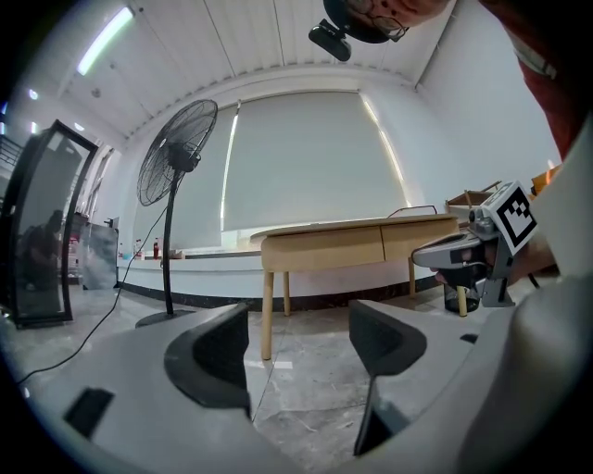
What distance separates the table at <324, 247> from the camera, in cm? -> 42.9 cm.
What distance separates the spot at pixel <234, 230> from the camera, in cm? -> 118.3 cm.
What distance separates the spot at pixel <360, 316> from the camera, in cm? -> 7.4 cm.
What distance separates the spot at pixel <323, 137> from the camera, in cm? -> 129.8 cm.
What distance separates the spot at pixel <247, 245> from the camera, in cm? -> 122.4 cm.
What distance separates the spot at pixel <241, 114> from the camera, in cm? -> 146.2 cm.
